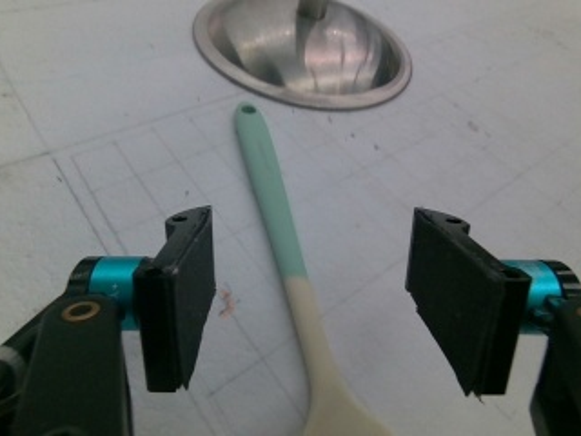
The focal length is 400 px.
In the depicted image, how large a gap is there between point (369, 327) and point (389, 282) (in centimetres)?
2.3

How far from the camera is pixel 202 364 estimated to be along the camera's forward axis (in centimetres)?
12.9

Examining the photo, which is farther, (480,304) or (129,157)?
(129,157)

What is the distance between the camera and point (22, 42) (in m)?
0.216

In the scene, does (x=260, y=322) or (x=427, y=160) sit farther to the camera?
(x=427, y=160)

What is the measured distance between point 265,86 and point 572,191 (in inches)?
7.14

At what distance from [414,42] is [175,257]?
29.1 centimetres

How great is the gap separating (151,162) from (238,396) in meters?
0.109

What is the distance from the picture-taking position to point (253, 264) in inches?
6.14

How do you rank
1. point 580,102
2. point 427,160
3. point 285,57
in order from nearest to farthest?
point 427,160 → point 285,57 → point 580,102

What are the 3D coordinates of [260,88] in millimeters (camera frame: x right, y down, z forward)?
(-17, -74, 224)

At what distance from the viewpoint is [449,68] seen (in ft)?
0.939

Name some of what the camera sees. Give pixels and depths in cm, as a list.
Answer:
- spatula (271,191): 17.9 cm

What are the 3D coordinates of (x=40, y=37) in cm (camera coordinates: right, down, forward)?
(-14.5, -10.5, 22.1)

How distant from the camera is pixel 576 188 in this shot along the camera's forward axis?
0.741 feet

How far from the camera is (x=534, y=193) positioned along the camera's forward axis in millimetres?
216

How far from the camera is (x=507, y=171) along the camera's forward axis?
0.732 ft

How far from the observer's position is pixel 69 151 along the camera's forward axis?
17.4 centimetres
